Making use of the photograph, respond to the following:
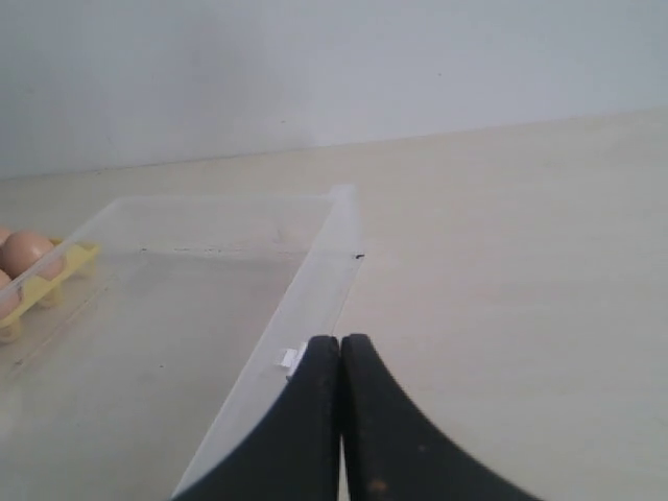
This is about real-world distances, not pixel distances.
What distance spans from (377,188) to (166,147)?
0.320m

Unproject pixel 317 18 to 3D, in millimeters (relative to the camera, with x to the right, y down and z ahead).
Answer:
(-17, -251, 612)

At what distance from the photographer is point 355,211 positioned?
46.3 cm

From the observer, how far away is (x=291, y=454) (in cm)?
7.2

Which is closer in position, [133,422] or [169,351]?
[133,422]

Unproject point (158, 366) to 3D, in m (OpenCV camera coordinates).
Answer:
(-0.131, 0.103, 0.390)

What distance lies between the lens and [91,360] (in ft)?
1.331

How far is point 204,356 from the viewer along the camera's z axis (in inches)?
15.44

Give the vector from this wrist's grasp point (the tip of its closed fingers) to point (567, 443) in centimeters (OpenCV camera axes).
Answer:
(13.1, 8.7, 17.4)

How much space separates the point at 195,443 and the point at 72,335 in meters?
0.176

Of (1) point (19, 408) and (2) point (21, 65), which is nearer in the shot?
(1) point (19, 408)

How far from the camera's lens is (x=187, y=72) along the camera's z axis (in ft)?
2.157

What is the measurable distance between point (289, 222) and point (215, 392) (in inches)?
6.54

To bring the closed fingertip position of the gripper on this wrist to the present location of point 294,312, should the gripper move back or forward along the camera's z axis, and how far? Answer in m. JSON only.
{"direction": "forward", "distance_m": 0.219}

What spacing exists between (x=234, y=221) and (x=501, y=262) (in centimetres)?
24.2

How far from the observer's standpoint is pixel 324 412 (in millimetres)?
84

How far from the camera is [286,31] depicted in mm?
623

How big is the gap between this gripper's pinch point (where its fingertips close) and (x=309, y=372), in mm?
25

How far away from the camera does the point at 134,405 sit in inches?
14.24

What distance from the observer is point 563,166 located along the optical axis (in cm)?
56.6

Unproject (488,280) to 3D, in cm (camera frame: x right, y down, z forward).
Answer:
(12.8, 4.1, 42.1)

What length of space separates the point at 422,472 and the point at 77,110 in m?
0.746

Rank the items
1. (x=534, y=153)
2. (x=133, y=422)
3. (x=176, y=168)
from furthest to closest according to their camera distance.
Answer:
1. (x=176, y=168)
2. (x=534, y=153)
3. (x=133, y=422)

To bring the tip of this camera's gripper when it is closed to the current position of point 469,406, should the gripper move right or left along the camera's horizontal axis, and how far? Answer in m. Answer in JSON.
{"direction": "right", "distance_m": 0.084}

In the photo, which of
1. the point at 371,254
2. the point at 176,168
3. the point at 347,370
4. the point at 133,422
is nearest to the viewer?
the point at 347,370

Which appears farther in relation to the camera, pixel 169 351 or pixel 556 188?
pixel 556 188

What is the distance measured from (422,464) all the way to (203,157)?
2.291ft
